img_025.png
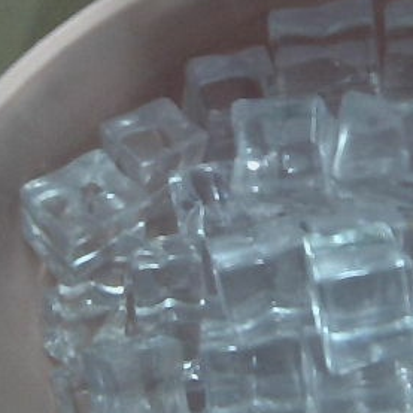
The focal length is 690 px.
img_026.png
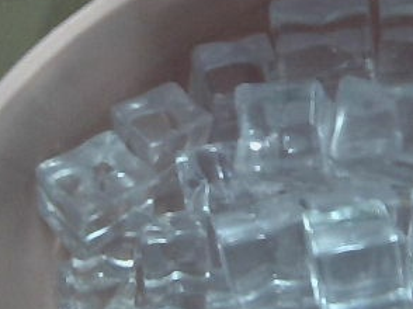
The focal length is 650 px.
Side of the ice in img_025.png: left.
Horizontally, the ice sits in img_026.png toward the left.
